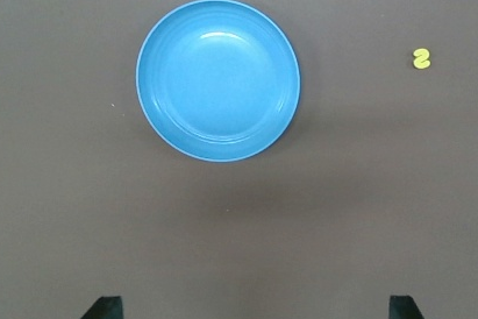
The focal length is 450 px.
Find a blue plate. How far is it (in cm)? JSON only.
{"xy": [216, 72], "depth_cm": 55.8}
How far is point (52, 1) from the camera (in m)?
0.543
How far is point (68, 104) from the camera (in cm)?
57.3
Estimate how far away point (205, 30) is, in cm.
54.6
